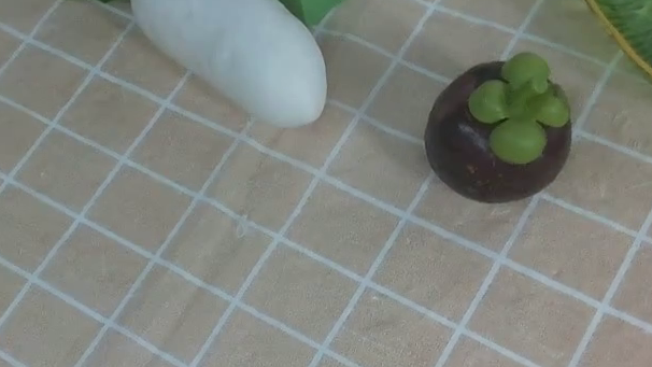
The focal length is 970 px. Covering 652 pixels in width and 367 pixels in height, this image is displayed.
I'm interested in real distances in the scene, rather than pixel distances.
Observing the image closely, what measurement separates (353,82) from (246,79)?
0.210 feet

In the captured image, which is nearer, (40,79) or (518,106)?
(518,106)

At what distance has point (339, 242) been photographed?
47.2cm

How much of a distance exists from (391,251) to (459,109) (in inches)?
2.93

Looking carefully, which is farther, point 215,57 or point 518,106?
point 215,57

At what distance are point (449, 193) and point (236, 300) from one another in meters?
0.116

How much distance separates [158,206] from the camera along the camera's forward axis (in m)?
0.490

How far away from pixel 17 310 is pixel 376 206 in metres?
0.183

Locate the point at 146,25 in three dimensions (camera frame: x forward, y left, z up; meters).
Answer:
(0.509, 0.093, 0.082)

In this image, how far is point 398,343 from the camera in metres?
0.444

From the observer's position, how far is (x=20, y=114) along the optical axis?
0.525 meters

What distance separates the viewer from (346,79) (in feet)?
1.707

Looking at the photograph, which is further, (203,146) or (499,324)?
(203,146)

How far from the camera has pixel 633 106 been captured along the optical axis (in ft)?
1.632

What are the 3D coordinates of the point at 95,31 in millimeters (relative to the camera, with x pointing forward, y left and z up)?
(551, 131, 86)

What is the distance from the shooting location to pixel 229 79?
0.489 metres

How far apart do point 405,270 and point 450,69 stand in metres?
0.117

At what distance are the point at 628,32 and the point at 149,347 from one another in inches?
11.15

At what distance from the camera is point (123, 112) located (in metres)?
0.521

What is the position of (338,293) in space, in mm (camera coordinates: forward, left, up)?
(458, -6, -52)

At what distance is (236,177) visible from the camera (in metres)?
0.495
